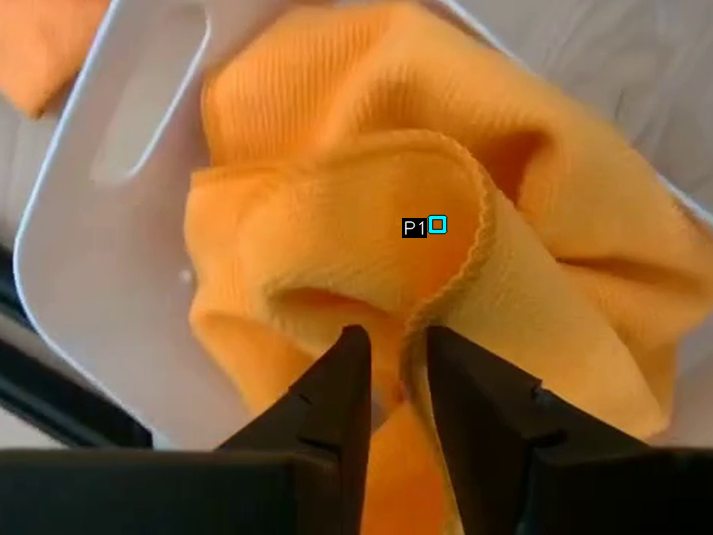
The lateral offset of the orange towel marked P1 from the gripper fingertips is 1 cm to the right.
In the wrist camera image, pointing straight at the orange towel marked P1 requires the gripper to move up.
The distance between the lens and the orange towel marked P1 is 12 cm.
